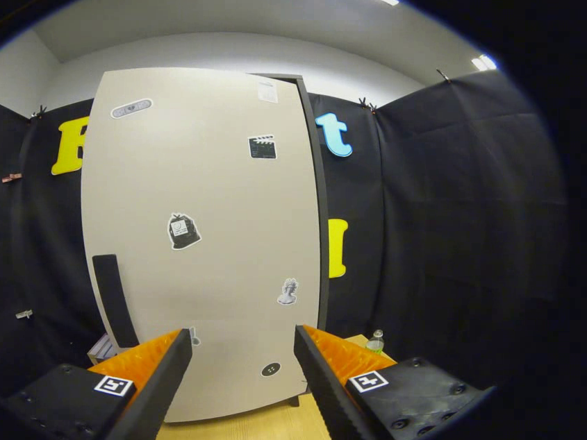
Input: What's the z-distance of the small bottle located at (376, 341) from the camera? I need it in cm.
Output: 55 cm
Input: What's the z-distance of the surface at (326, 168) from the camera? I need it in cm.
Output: 102 cm
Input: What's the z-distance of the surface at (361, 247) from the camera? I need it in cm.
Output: 111 cm
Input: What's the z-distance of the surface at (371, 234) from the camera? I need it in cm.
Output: 113 cm
